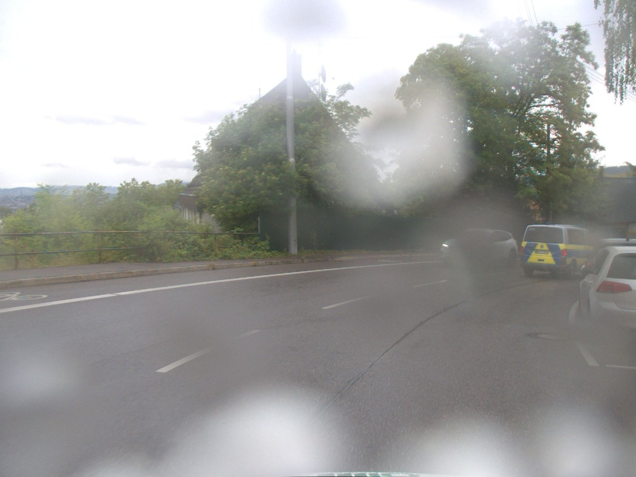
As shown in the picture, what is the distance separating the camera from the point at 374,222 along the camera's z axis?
106 feet

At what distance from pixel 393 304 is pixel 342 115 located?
1764 centimetres

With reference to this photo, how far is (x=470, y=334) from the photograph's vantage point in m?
9.87

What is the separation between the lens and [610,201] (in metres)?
51.5

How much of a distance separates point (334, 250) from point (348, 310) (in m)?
17.1

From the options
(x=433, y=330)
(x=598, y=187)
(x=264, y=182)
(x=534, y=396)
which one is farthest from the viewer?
(x=598, y=187)

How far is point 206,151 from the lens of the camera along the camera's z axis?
95.2 ft

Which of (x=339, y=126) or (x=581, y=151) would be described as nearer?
(x=339, y=126)

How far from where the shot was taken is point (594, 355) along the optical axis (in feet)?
28.1

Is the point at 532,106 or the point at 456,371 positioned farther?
the point at 532,106

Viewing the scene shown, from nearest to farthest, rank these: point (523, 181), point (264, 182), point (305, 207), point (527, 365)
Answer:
point (527, 365)
point (264, 182)
point (305, 207)
point (523, 181)

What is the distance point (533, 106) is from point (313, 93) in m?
19.9

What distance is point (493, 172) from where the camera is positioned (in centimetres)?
4072

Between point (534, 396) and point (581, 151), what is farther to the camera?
point (581, 151)

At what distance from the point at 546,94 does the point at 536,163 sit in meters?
4.09

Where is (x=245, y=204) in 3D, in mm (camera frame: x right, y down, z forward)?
(-2810, -1237, 24879)

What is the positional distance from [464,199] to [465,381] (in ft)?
129

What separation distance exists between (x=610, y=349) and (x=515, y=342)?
1.30 m

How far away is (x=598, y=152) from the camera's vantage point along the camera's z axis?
44400 millimetres

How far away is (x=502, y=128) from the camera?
124 ft

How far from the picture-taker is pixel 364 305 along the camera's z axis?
42.7 ft

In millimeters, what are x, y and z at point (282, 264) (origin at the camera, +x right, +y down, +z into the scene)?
(-1281, 880, 23027)

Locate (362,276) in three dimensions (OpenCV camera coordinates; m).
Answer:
(1.42, 1.14, 20.45)
